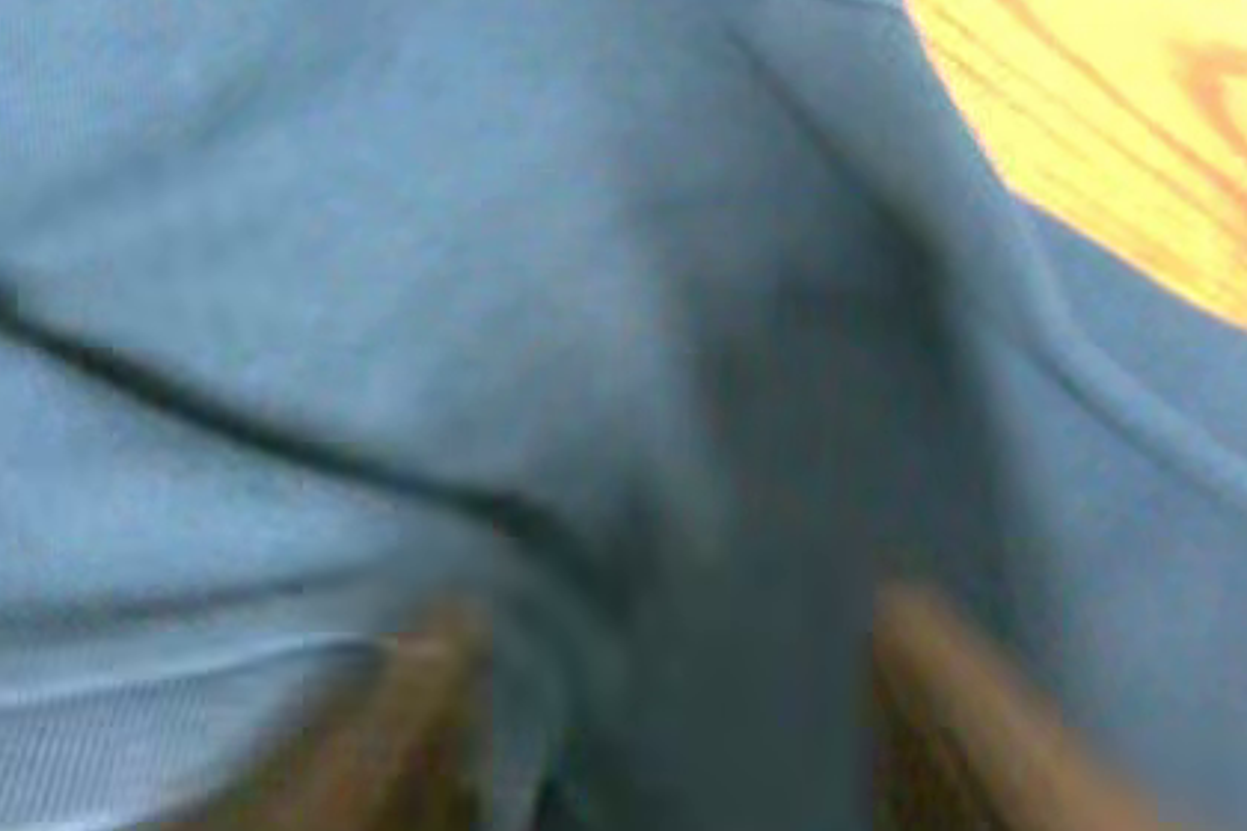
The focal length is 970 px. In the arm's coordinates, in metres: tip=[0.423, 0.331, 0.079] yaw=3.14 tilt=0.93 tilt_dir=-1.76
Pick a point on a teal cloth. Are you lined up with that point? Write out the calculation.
Teal cloth: pixel (714, 461)
Spot straight below the gripper: (561, 720)
Error right in the picture: about 0.028 m
Error up in the picture: about 0.048 m
Picture right, in the arm's axes = (cos(yaw), sin(yaw)) = (cos(3.14), sin(3.14)) = (-1.000, 0.002)
Picture up, in the arm's axes = (-sin(yaw), cos(yaw)) = (-0.002, -1.000)
Move = error right * picture right + error up * picture up = 0.028 * (-1.000, 0.002) + 0.048 * (-0.002, -1.000) = (-0.028, -0.048) m
Goal = tip + move = (0.423, 0.331) + (-0.028, -0.048) = (0.395, 0.283) m
Length of the move = sqrt((-0.028)^2 + (-0.048)^2) = 0.056 m
Lined up (within 0.02 m)? 0.056 >= 0.02, so no
